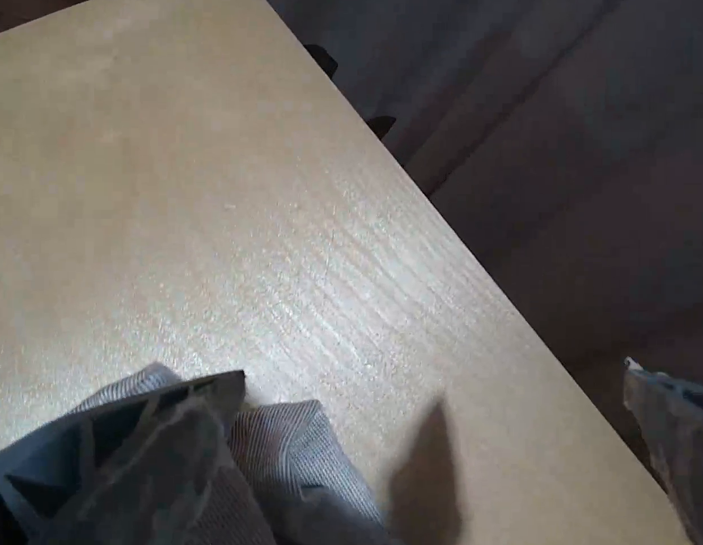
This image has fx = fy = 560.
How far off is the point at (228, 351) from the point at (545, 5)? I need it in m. 0.70 metres.
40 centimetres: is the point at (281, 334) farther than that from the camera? No.
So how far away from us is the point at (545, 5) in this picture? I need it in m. 0.71 metres.
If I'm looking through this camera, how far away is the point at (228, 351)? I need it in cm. 23 centimetres.
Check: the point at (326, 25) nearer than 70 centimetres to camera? No.
